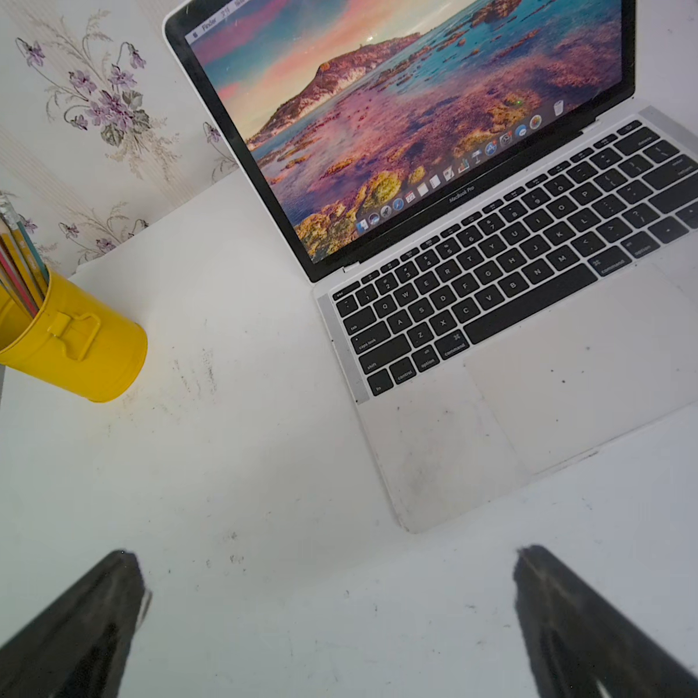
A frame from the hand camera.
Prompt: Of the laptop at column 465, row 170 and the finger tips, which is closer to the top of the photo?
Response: the laptop at column 465, row 170

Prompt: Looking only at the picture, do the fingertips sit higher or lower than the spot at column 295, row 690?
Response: higher

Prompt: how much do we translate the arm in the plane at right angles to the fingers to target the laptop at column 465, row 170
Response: 11.3cm right, 6.1cm up

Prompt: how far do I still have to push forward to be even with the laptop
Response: 29.0cm

